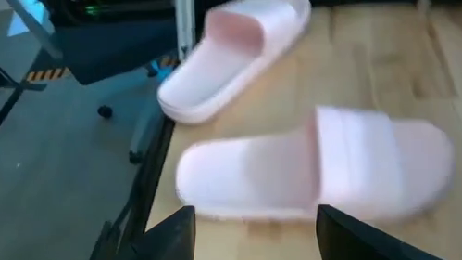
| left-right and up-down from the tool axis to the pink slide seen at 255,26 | 1.8 cm right, then 8.5 cm up |
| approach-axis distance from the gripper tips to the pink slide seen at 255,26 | 29.3 cm |
